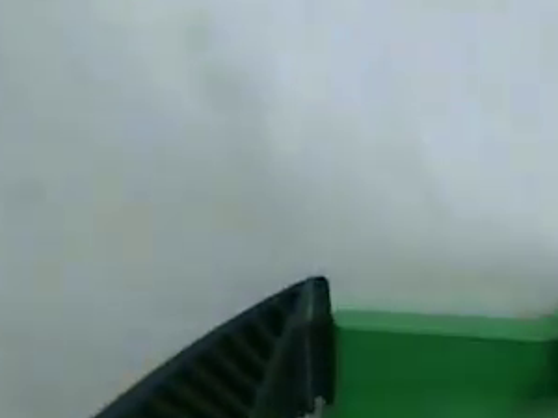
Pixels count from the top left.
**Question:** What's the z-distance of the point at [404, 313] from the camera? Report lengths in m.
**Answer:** 0.125 m

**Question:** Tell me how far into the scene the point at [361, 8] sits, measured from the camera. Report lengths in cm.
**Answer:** 11.5 cm

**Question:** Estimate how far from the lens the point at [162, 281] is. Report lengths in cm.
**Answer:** 12.8 cm

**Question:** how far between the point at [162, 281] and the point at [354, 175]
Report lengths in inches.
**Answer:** 1.3 in

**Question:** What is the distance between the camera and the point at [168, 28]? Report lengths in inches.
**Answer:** 4.7 in

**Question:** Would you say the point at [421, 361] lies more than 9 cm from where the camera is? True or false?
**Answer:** true

